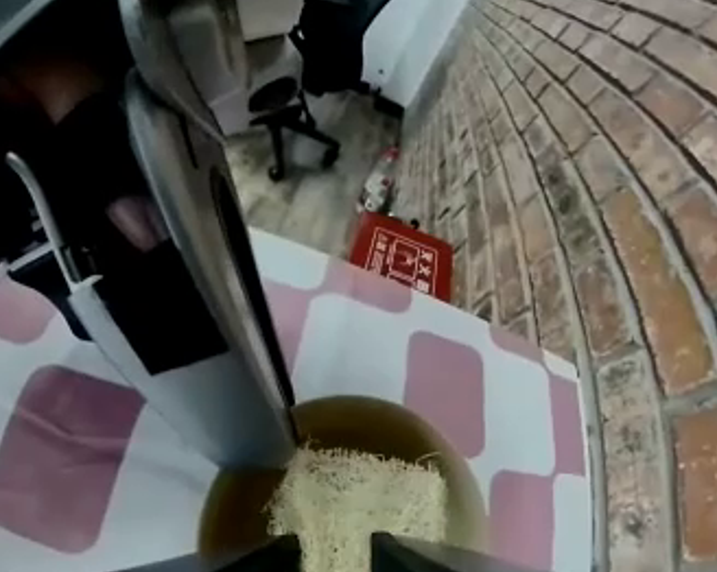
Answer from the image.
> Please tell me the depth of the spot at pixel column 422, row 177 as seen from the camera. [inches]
46.6 inches
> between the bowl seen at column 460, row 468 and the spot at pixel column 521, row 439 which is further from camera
The spot at pixel column 521, row 439
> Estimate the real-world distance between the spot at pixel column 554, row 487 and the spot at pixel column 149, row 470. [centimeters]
27.0 centimeters
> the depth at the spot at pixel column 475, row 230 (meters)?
0.647 meters
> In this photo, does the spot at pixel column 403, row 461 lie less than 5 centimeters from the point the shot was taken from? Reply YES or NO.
NO
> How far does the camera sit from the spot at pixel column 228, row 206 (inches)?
4.8 inches
